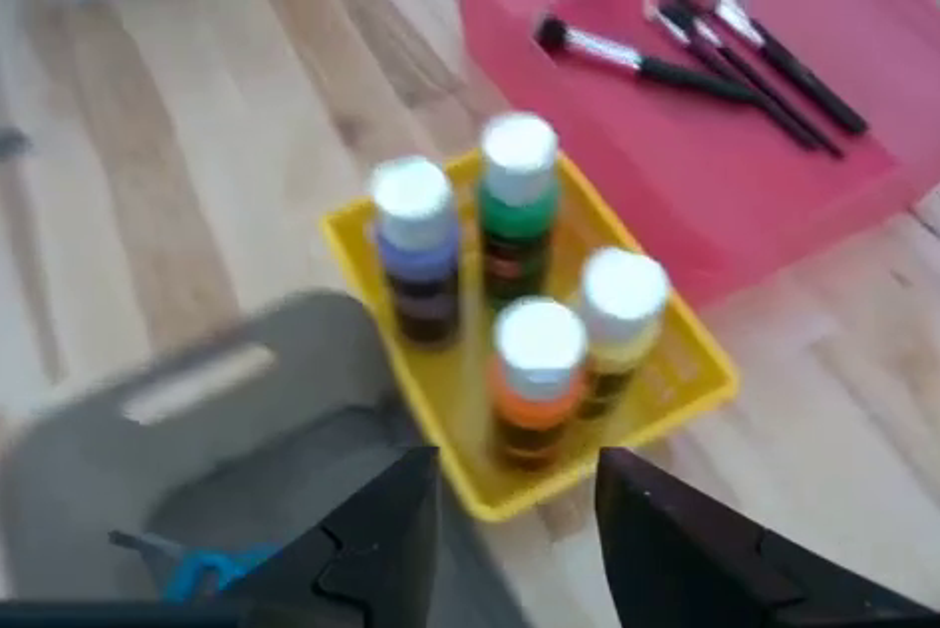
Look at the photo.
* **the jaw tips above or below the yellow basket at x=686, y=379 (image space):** below
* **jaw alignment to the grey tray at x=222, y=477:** 4.6 in to the left and 3.8 in down
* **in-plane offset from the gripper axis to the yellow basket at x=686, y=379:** 3.2 in to the right and 1.8 in down
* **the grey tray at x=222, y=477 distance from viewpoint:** 11.5 in
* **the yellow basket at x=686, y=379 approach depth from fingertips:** 6.0 in
